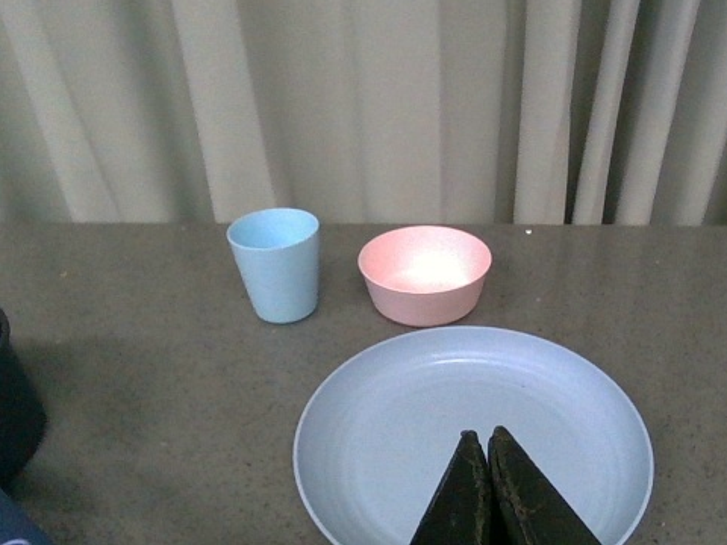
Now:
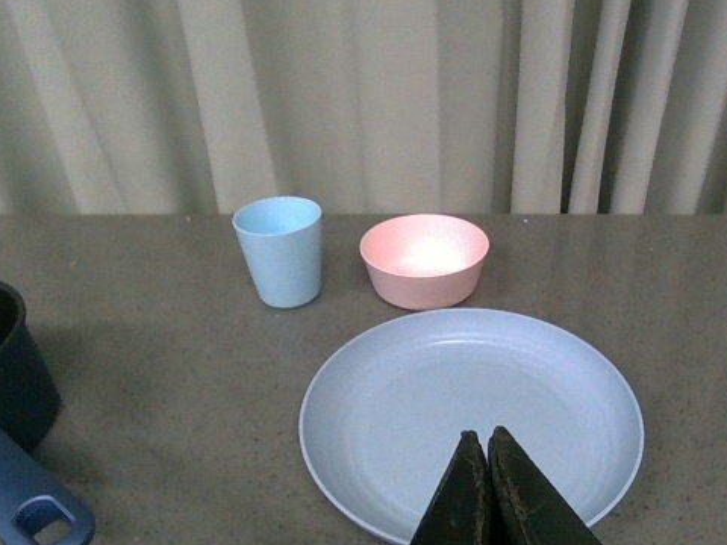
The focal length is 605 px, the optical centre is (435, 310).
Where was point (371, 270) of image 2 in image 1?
[370, 284]
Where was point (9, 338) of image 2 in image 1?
out of view
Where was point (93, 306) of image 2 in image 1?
[83, 320]
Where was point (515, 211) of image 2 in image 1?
[518, 221]
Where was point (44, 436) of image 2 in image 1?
[29, 460]
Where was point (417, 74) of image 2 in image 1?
[418, 82]
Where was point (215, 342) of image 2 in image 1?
[209, 359]
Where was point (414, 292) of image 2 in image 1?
[414, 308]
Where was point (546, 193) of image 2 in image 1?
[549, 203]
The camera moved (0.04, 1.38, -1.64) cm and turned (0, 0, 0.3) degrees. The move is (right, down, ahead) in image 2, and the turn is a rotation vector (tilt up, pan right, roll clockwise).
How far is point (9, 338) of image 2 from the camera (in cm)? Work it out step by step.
Match in image 1: out of view, so can't triangulate
Depth by eye ≈ 39.0 cm
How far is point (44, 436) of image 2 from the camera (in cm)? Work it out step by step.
Match in image 1: (29, 460)
Lens distortion: small
With the camera's turn undone = (29, 460) rotated by (0, 0, -0.3) degrees = (30, 462)
Shift in y = 462 - 436 = 26 px
Pixels from centre = 462 - 310 = 152 px
Depth = (focal length * move down - pixels from centre * move ahead) / shift = (605 * 1.38 - 152 * (-1.64)) / 26 = (834.9 - (-249.28)) / 26 = 1084.18 / 26 = 41.7 cm
